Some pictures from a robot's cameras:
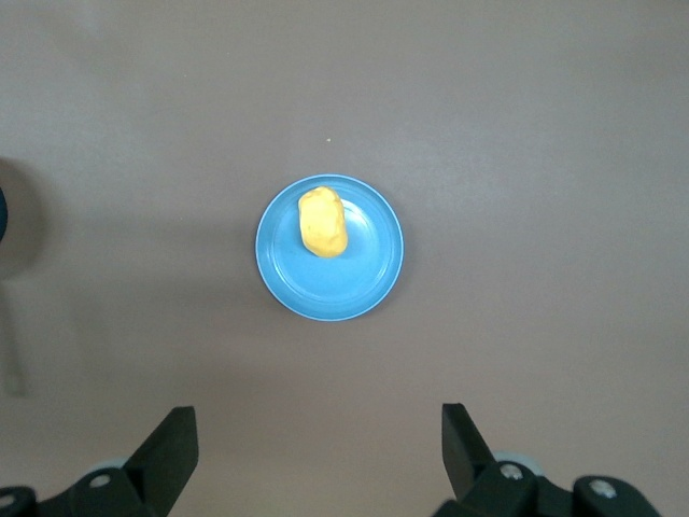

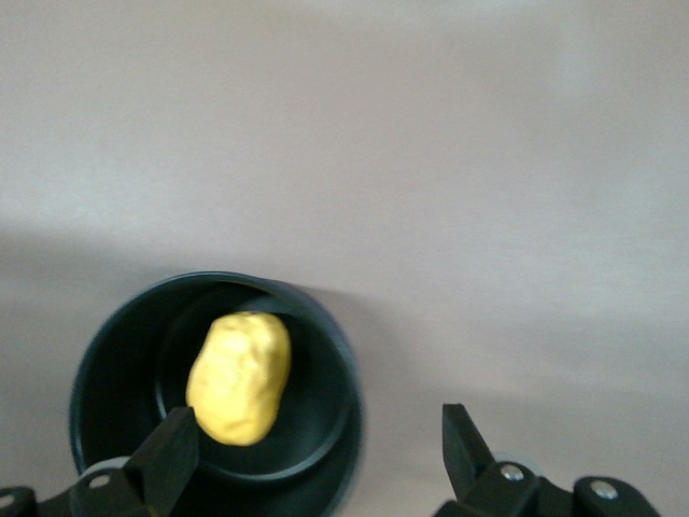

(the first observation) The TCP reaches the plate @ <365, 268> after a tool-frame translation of 4.0 cm to the right, 0.1 cm up and 40.8 cm forward.
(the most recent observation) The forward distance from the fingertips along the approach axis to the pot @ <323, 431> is 13.3 cm.
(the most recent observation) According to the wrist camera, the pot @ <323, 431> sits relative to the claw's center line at 8.2 cm down.
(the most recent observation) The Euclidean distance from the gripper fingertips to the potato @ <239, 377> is 11.4 cm.
